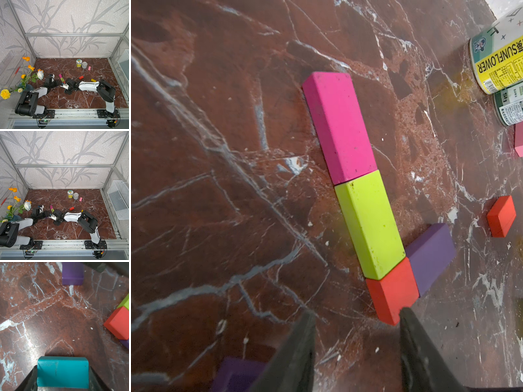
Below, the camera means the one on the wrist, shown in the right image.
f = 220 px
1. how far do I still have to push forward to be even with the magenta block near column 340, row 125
Around 2.8 inches
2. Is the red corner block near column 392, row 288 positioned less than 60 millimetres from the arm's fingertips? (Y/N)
Y
